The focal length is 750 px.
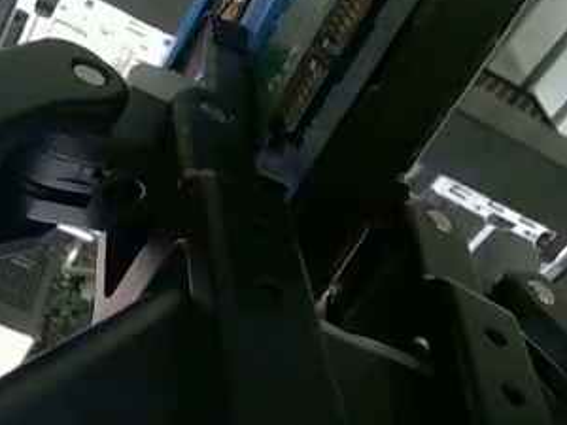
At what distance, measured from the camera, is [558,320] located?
0.389 feet

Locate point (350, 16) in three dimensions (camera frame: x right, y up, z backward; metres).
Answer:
(0.011, 0.031, -0.116)

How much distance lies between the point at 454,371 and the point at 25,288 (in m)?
0.465

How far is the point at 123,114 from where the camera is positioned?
111 millimetres

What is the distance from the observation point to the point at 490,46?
0.371 feet

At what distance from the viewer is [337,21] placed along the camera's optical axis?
0.118 meters

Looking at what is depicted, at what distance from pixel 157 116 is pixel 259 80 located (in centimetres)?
2.9

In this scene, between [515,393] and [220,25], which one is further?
[220,25]

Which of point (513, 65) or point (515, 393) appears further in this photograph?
point (513, 65)

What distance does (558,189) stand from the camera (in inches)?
15.86

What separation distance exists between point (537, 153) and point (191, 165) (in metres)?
0.321

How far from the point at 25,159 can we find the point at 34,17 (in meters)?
0.265

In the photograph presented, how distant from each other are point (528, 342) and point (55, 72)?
0.082 metres

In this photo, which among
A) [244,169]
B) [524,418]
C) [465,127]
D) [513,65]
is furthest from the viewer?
[513,65]

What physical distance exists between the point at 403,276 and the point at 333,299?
0.60 inches

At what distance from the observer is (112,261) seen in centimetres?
10.9

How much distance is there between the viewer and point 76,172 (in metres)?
0.107

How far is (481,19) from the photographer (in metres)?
0.110

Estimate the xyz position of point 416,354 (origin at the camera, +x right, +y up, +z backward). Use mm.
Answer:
(18, -19, -107)

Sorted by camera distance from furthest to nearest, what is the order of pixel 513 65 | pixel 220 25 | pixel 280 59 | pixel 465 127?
pixel 513 65 > pixel 465 127 > pixel 220 25 > pixel 280 59

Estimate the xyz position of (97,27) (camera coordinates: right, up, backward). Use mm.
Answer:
(-89, 88, -347)

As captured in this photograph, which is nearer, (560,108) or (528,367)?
(528,367)

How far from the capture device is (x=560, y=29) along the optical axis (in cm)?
53.4
